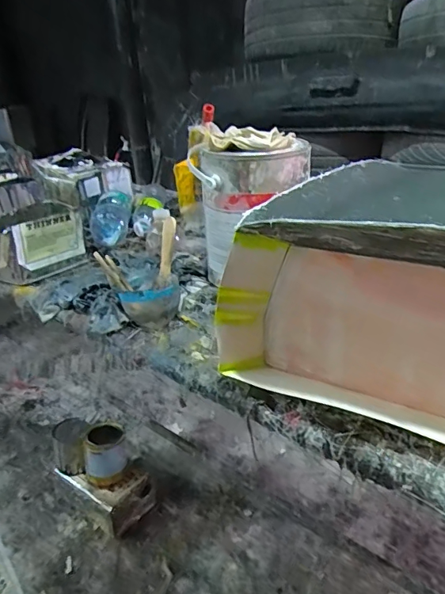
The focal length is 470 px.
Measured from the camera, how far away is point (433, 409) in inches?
16.06

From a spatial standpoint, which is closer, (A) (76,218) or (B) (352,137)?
(A) (76,218)

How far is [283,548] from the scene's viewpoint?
109.3cm

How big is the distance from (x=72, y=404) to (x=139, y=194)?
797 millimetres

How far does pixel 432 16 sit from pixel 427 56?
0.14 meters

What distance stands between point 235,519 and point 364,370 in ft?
2.96

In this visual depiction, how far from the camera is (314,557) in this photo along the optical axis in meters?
1.05

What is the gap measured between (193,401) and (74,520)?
50.3 centimetres

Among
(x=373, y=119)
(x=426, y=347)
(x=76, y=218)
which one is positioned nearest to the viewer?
(x=426, y=347)

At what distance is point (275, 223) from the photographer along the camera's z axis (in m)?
0.39

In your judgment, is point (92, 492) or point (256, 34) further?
point (256, 34)

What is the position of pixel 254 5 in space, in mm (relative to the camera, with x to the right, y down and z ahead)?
(125, -1131, 1819)

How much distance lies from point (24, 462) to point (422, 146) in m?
1.65

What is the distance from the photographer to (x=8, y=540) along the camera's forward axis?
46.51 inches

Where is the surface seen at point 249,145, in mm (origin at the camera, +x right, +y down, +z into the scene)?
(36, -206, 637)

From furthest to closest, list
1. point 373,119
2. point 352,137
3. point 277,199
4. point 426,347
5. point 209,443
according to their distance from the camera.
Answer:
point 352,137, point 373,119, point 209,443, point 277,199, point 426,347

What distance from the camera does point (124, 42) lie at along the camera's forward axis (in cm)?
231.9

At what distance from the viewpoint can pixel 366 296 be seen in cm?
40.8

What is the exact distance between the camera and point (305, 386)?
468 millimetres

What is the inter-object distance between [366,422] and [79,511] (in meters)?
1.03

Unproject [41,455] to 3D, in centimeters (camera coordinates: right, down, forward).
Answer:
(-54.4, 47.8, 140.7)

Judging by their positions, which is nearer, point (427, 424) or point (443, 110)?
point (427, 424)

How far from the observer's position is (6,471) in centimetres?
137.5
